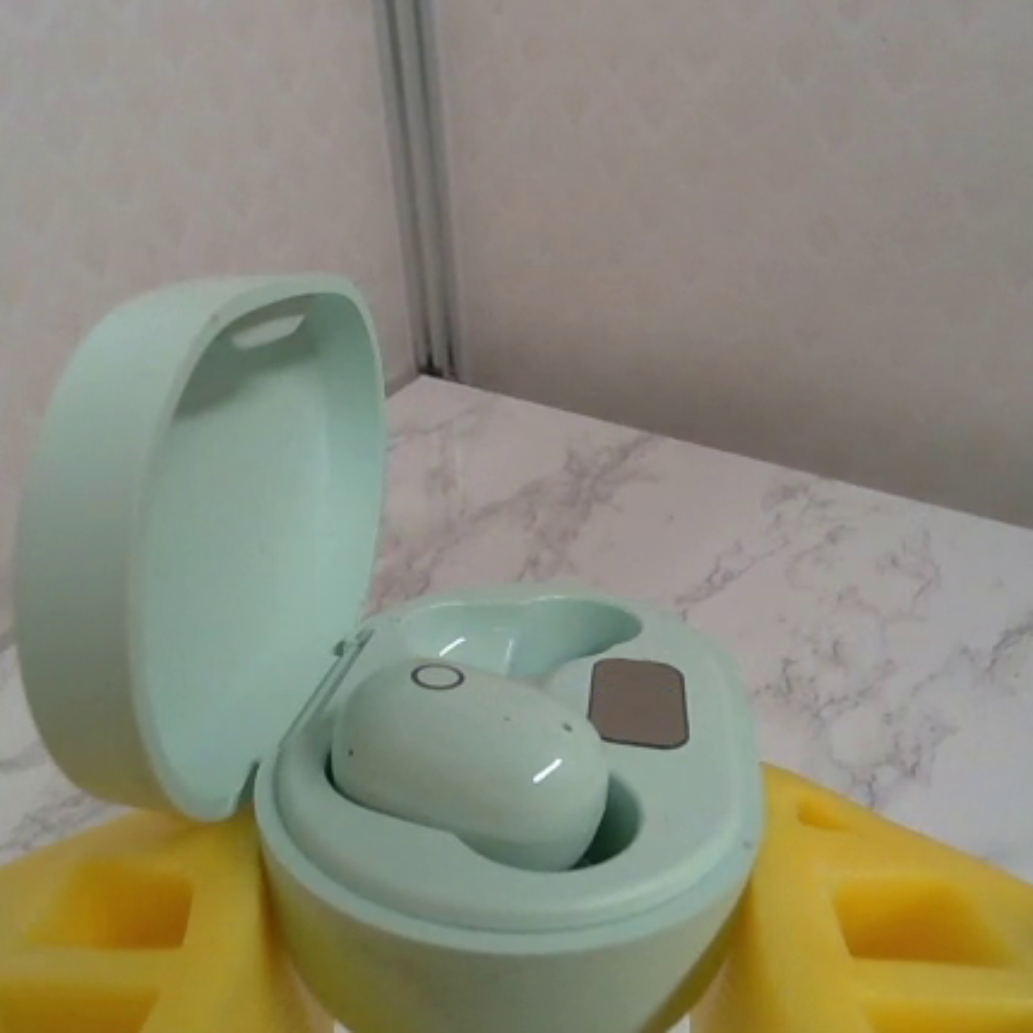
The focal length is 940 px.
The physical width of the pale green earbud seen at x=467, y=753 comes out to 1.2 cm.
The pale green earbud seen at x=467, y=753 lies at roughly 6.6 cm from the camera.
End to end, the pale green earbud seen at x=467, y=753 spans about 2.1 cm.
